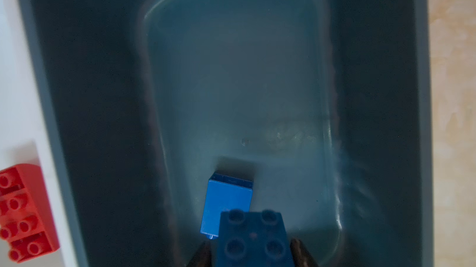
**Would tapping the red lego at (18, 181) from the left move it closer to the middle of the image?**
yes

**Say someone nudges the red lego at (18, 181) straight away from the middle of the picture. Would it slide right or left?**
left

